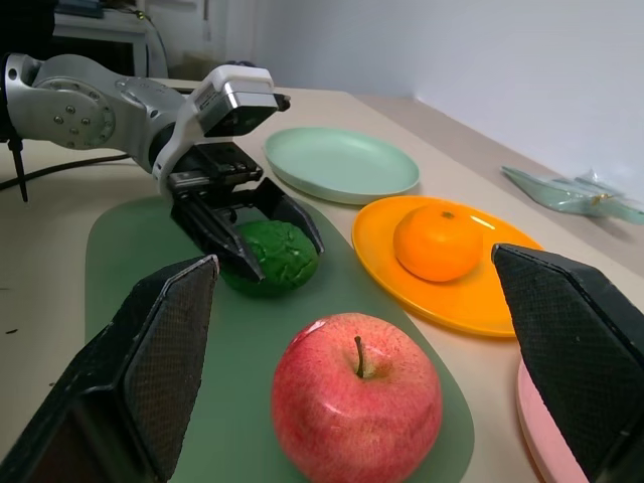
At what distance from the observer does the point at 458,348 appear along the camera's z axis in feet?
0.92

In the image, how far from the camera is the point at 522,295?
89mm

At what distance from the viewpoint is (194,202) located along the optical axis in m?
0.27

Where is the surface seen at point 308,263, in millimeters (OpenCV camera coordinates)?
(-7, 14, 269)

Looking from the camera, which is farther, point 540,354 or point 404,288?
point 404,288

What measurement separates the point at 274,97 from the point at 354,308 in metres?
0.16

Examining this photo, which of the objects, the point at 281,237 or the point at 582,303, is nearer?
the point at 582,303

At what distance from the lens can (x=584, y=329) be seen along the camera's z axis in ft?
0.22

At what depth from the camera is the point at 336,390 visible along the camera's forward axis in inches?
6.17

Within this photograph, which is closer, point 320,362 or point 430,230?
point 320,362

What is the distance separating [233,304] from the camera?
0.27m

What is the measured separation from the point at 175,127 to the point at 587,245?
0.47 meters

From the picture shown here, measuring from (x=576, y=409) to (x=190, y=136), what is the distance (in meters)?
0.26

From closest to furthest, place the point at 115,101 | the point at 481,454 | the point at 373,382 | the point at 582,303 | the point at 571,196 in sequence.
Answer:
the point at 582,303
the point at 373,382
the point at 481,454
the point at 115,101
the point at 571,196

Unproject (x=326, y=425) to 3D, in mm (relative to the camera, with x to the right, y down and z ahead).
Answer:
(3, 69, 150)

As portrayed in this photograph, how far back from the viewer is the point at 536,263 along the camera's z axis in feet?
0.27

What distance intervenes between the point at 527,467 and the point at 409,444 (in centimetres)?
11.1

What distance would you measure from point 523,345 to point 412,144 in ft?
2.03

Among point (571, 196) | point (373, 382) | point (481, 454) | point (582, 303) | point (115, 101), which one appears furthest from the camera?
point (571, 196)

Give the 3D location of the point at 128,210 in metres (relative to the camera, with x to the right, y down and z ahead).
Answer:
(-0.160, -0.026, 0.336)

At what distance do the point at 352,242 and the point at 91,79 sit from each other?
22.9 centimetres

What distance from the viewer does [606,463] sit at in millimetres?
64

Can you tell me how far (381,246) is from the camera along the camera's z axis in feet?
1.20
